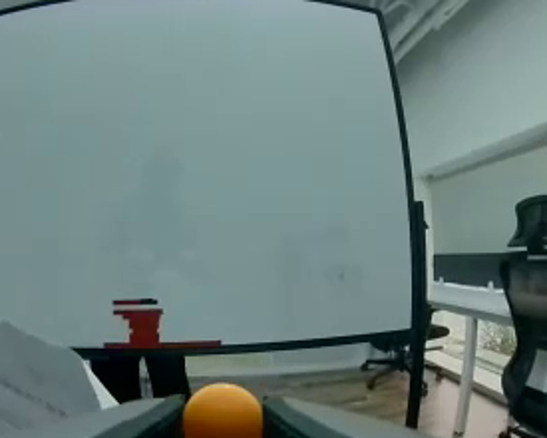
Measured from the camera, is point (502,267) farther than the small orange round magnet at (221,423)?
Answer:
Yes.
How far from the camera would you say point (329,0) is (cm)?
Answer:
Approximately 78 cm.
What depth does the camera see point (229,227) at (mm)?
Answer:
Close to 624 mm.
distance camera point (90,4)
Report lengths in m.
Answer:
About 0.61 m.
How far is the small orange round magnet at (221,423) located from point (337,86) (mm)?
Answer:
My estimate is 781 mm.
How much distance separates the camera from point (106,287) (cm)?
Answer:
It's roughly 55 cm from the lens.
